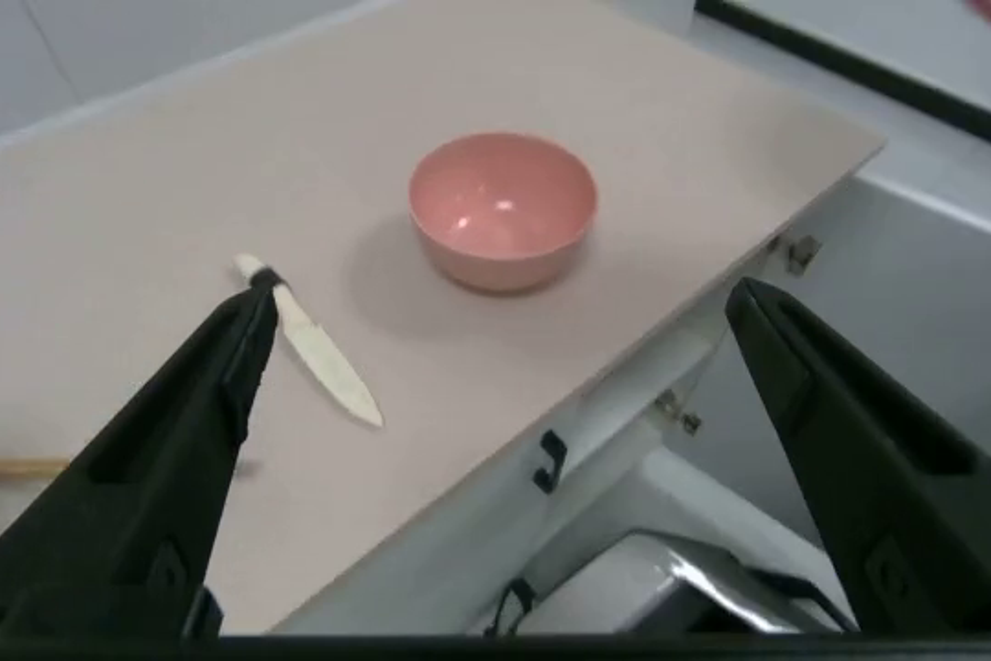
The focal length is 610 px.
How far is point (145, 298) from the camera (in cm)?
49.7
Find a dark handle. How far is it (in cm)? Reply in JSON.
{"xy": [549, 483], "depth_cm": 57.6}
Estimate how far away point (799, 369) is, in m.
0.10
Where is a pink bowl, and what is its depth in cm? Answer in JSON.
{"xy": [500, 186], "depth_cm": 52.6}
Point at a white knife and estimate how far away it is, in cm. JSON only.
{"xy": [316, 349], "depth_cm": 45.0}
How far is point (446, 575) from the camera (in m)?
0.60
